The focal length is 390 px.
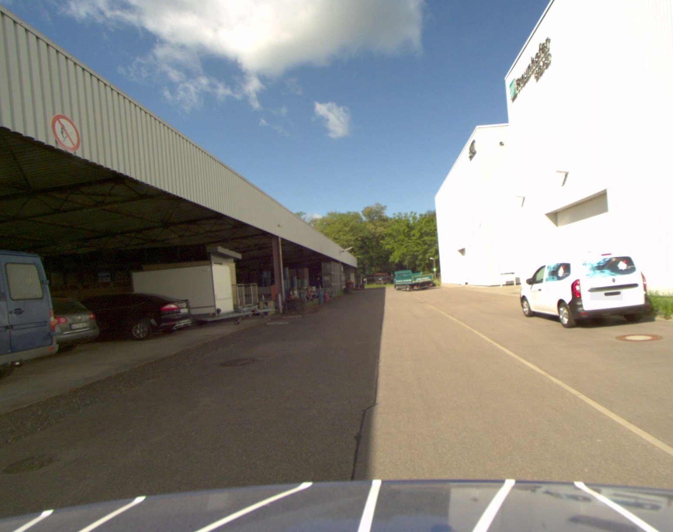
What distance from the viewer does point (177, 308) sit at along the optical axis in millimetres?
12936

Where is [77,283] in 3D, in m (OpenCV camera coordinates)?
(-11.87, 0.88, 19.76)

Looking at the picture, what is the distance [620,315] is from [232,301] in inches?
524

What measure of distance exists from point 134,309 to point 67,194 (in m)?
4.31

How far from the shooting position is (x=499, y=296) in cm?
2323

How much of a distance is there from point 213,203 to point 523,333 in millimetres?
9813

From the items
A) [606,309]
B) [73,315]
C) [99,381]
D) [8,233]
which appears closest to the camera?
[99,381]

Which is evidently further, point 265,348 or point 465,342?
point 265,348

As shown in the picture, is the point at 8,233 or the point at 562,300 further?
the point at 8,233

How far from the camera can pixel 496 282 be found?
33847mm

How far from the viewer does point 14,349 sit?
280 inches

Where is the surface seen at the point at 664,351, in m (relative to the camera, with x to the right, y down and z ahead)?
(5.99, 1.54, 6.51)

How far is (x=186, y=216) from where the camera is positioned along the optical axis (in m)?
20.4

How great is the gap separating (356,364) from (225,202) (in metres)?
8.31

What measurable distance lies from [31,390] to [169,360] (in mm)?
2488

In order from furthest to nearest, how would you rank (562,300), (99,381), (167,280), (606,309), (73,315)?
(167,280), (73,315), (562,300), (606,309), (99,381)

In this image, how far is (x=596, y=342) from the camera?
7809 millimetres

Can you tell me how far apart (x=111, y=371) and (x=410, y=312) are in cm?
1305

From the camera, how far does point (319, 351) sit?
30.2 feet

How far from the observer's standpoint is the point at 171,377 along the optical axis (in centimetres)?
770

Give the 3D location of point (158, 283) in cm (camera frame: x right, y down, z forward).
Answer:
(-641, 67, 1531)

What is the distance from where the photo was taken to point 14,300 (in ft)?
26.1

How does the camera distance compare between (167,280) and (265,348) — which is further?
(167,280)
